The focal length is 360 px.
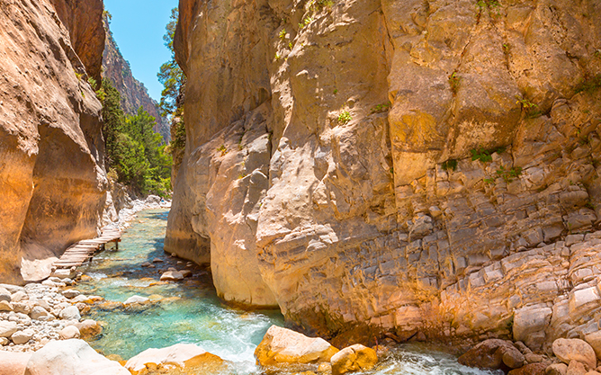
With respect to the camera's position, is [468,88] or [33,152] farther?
[33,152]

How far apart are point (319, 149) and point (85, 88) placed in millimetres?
14452

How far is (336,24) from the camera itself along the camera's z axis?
29.7ft

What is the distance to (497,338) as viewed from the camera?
19.9 feet

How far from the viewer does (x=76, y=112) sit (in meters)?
14.9

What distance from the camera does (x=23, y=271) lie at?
10474mm

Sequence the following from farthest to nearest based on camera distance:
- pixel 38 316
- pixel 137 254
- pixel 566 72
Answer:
pixel 137 254 → pixel 38 316 → pixel 566 72

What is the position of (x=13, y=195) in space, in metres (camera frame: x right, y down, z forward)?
(-7.92, 0.22, 9.68)

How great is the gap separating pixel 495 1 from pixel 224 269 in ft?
31.3

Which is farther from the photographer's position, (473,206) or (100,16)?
(100,16)

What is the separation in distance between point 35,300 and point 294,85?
8.57 meters

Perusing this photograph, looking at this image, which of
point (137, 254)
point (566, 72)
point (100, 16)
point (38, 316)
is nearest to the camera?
point (566, 72)

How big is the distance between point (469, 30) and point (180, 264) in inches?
517

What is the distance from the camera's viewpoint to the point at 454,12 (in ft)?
23.9

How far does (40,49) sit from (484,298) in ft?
50.3

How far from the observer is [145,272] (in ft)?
45.4

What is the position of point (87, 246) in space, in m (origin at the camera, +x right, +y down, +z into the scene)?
(-8.62, 2.41, 14.25)

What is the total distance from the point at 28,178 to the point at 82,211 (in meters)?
5.76

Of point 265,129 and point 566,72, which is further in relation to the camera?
point 265,129

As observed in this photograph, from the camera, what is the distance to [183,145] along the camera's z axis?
2112 cm

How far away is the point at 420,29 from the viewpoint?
755 cm

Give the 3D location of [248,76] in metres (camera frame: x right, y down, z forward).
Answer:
(-2.01, -4.30, 13.84)

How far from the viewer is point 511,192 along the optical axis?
688cm
